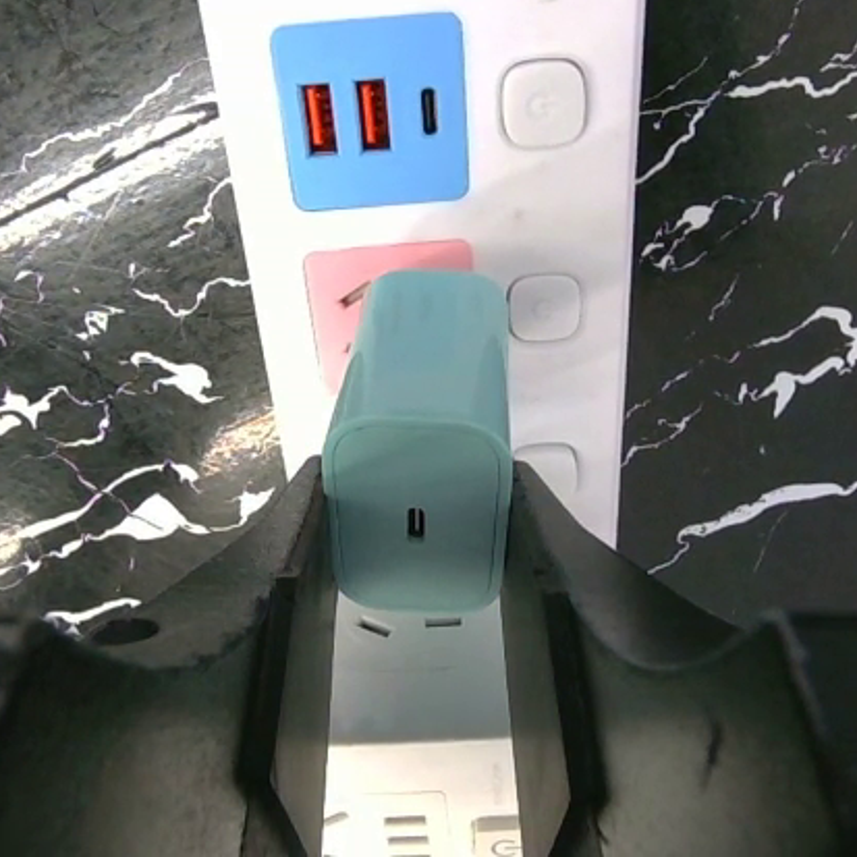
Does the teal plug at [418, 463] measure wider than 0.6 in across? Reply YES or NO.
YES
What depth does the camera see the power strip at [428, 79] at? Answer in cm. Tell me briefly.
From the lens, the power strip at [428, 79] is about 14.5 cm away.
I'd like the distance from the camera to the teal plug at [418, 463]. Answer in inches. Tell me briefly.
Measured from the camera, the teal plug at [418, 463] is 4.6 in away.
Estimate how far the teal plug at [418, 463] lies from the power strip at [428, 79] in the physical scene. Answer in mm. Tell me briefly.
The power strip at [428, 79] and the teal plug at [418, 463] are 71 mm apart.
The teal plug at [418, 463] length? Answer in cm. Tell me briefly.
Physically, the teal plug at [418, 463] is about 6.0 cm in length.
